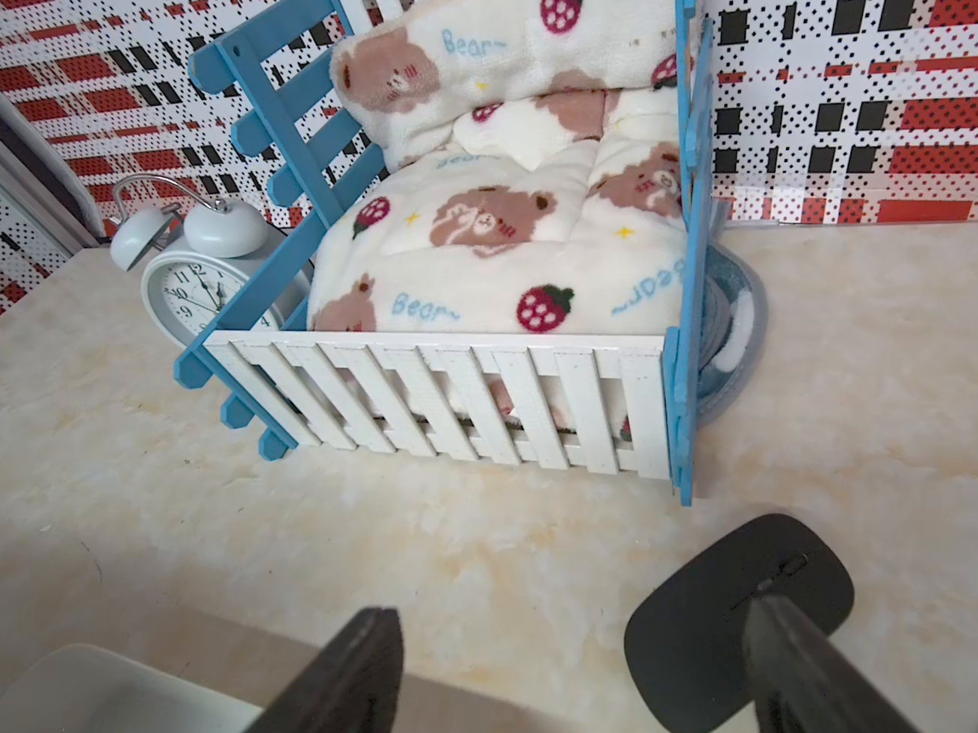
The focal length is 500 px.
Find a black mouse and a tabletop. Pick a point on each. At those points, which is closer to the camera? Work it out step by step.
Black mouse: at (698, 638), depth ~ 23.5 cm
Tabletop: at (934, 380), depth ~ 31.6 cm
Compare the depths: 23.5 < 31.6
Answer: black mouse
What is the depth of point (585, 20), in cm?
32.9
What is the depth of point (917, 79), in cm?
37.5
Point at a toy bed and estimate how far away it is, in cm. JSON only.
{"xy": [452, 395], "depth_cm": 28.8}
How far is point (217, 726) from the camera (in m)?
0.26
